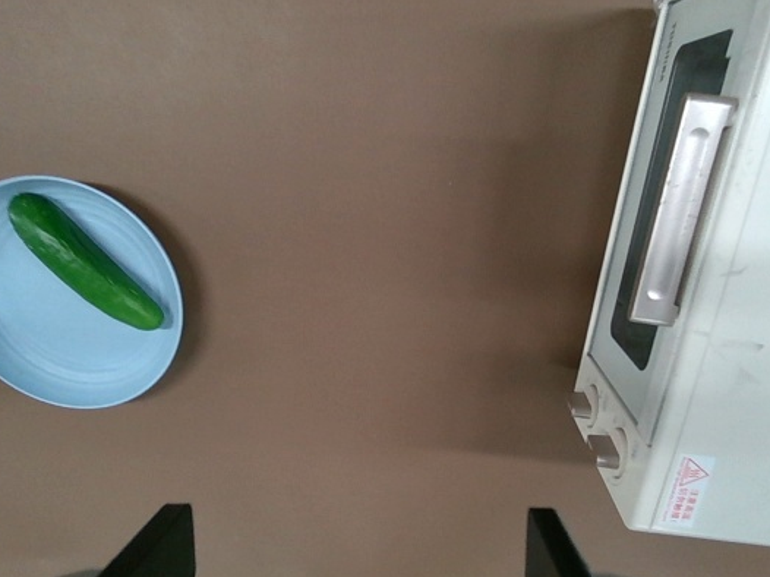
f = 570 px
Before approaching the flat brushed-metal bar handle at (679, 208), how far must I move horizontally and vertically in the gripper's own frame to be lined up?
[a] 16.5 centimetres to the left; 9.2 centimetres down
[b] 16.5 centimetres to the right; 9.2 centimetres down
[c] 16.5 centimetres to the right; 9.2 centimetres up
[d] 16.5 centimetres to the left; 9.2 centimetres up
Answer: [c] 16.5 centimetres to the right; 9.2 centimetres up
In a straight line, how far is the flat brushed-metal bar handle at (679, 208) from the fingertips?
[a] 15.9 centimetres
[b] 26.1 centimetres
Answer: [b] 26.1 centimetres
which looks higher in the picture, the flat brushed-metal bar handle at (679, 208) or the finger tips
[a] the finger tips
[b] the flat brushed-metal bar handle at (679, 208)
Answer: [b] the flat brushed-metal bar handle at (679, 208)
